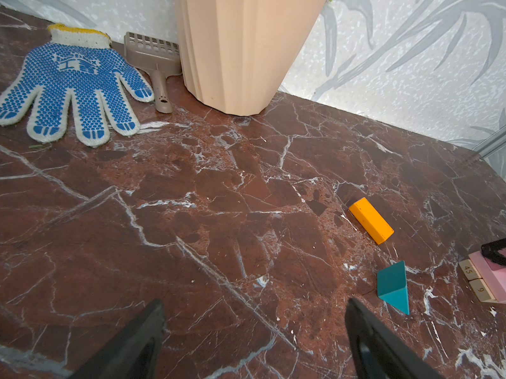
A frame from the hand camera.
Prompt: Reading this photo left to right like a line of text, which comes first, the blue dotted glove or the orange block seen at <377, 226>?
Response: the blue dotted glove

Prompt: Is the orange block seen at <377, 226>'s pixel x-coordinate less than half the image width?
Response: no

Prompt: Which side of the blue dotted glove, right or left in the image, would need padding to protect it from a sideways knock against the teal block seen at <391, 277>?
Response: right

Prompt: Trimming the image from the top edge downward, which of the blue dotted glove or the orange block seen at <377, 226> stays visible longer?
Response: the orange block

